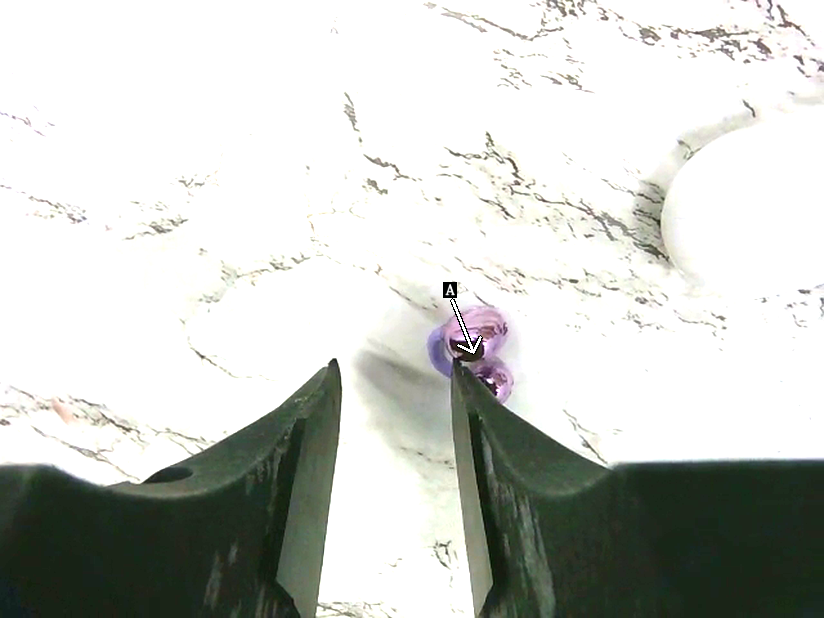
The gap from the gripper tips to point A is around 0.024 metres.
